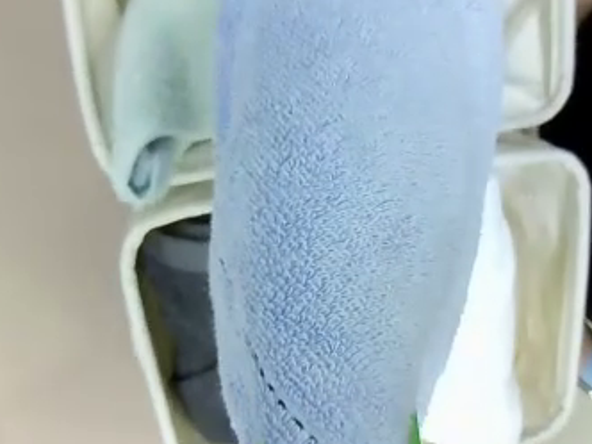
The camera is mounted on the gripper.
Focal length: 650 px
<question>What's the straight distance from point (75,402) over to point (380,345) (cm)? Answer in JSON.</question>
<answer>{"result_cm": 47.2}</answer>
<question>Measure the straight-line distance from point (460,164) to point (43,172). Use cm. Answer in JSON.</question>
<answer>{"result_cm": 38.8}</answer>
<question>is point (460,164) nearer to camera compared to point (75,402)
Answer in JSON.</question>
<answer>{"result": true}</answer>
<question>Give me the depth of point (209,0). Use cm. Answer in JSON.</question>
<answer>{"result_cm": 30.4}</answer>
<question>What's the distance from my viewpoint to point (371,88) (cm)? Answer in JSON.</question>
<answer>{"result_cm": 12.5}</answer>
